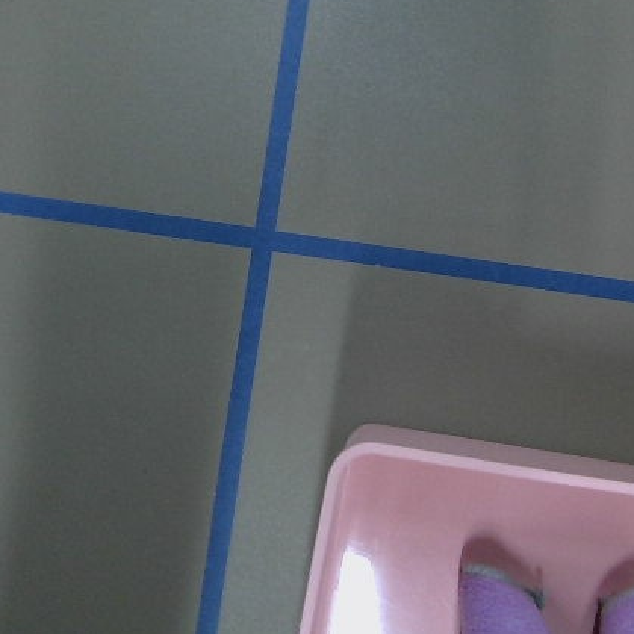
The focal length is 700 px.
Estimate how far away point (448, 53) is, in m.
0.339
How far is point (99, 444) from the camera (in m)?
0.334
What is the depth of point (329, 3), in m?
0.339
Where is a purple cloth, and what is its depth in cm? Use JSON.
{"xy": [500, 621], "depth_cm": 30.2}
